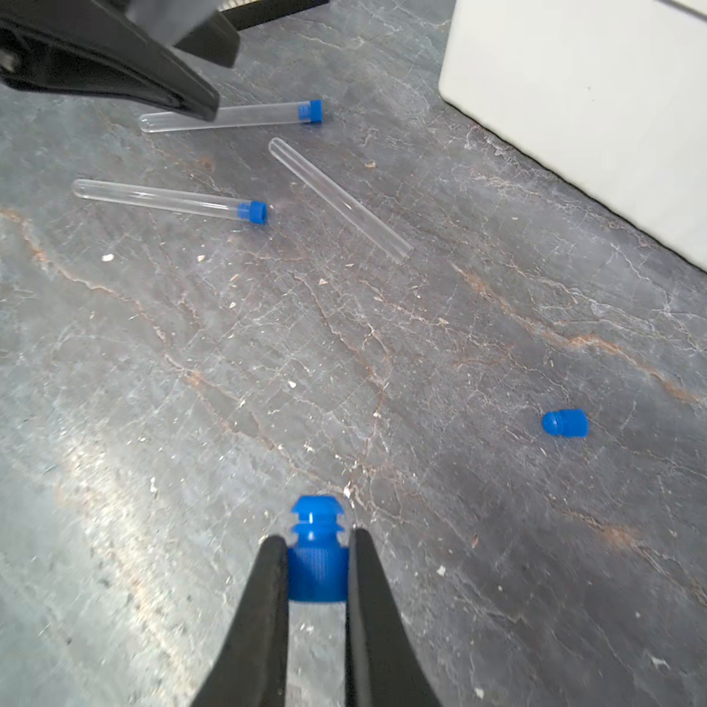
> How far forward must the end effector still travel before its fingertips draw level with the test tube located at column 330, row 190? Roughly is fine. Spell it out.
twenty-eight centimetres
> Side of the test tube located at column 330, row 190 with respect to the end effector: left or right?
right
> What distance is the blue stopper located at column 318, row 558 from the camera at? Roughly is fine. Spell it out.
nine centimetres
